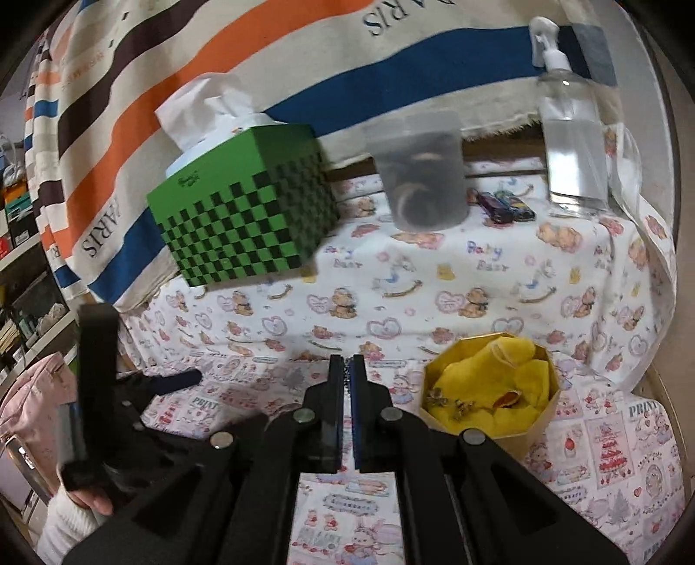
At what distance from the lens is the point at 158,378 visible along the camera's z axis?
195mm

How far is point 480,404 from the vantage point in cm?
19.2

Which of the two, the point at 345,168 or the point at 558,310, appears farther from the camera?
the point at 345,168

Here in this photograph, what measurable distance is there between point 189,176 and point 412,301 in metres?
0.25

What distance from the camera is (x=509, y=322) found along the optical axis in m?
0.23

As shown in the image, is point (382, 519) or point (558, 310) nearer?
point (382, 519)

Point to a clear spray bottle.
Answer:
[571, 131]

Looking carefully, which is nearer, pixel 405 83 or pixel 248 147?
pixel 248 147

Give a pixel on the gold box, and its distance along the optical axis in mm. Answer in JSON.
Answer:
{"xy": [491, 393], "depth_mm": 199}

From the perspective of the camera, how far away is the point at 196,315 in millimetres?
356

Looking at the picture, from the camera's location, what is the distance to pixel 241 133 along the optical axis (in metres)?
0.17

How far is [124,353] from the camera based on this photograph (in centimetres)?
54.8

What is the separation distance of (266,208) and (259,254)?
0.157ft

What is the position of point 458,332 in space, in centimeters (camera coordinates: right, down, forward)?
(11.5, 4.0, 25.2)

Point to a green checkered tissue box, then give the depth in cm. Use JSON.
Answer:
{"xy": [243, 209], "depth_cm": 21.4}

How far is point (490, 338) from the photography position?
0.756ft

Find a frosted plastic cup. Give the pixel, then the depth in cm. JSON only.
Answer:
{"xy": [419, 174], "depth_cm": 20.1}

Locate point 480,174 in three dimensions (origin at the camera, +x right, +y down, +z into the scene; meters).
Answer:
(0.158, -0.138, 0.259)

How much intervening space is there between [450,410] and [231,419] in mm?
238

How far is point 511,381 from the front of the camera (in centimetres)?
19.6

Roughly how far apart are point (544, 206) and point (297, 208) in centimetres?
24.6
